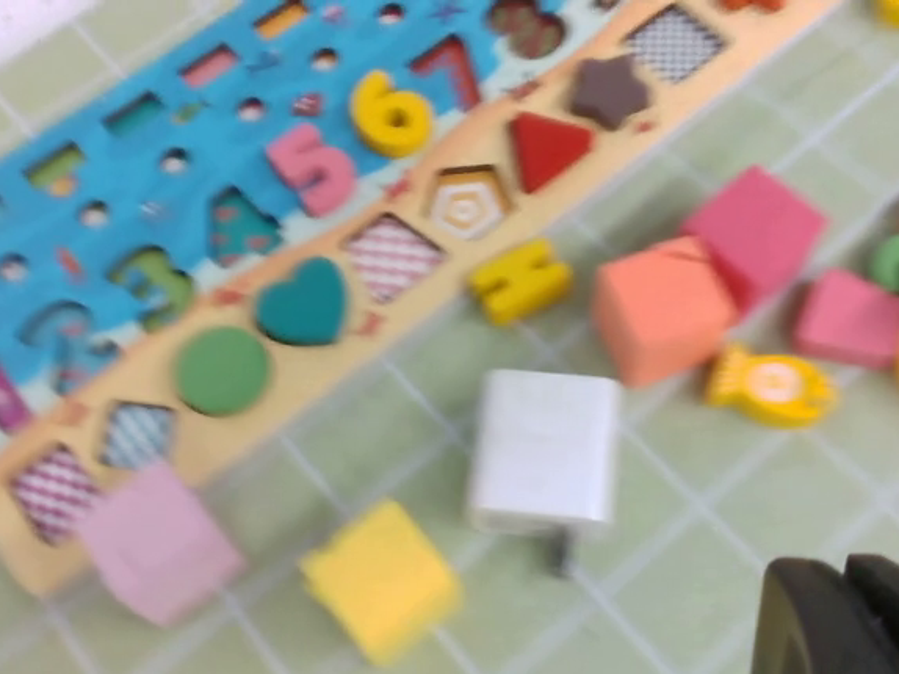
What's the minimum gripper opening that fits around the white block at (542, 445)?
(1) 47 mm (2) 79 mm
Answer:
1
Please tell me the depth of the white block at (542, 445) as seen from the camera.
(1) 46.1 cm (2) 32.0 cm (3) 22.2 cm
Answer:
2
